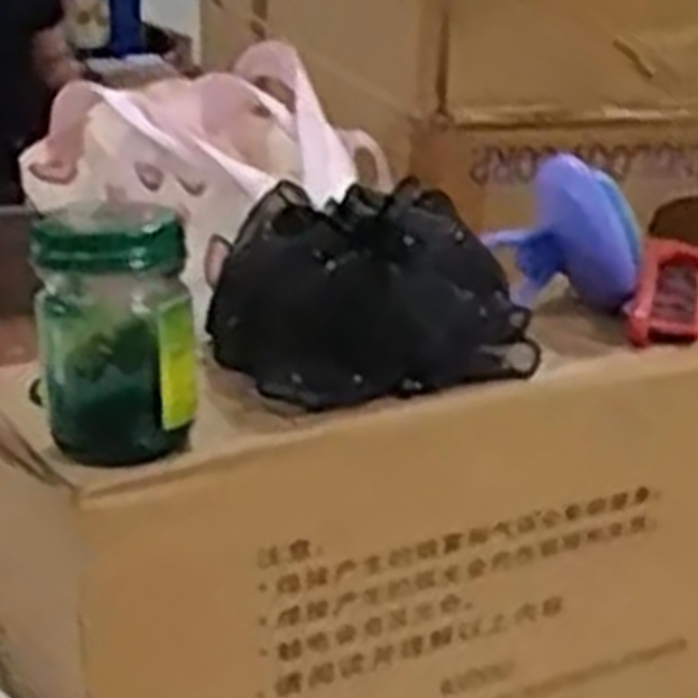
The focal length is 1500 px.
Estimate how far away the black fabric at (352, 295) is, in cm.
49.1
